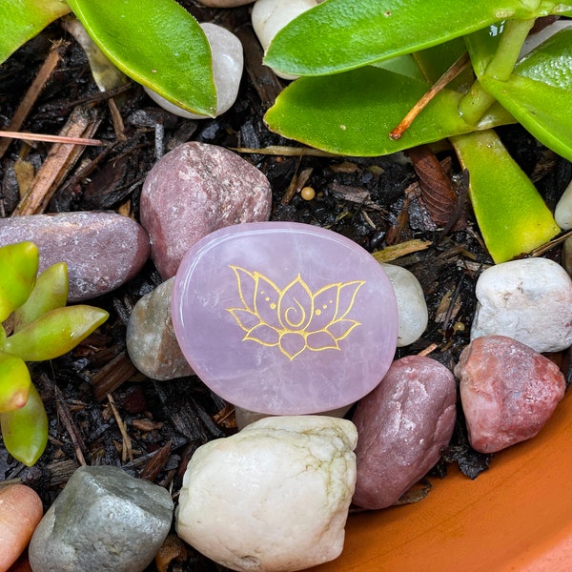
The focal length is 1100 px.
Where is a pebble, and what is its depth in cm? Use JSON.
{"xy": [401, 428], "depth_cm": 21.2}
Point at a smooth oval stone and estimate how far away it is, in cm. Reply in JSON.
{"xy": [284, 317], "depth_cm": 21.5}
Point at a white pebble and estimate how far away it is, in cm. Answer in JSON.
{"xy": [220, 71], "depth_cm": 23.5}
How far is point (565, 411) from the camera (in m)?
0.21
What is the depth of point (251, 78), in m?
0.24
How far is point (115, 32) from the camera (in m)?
0.22
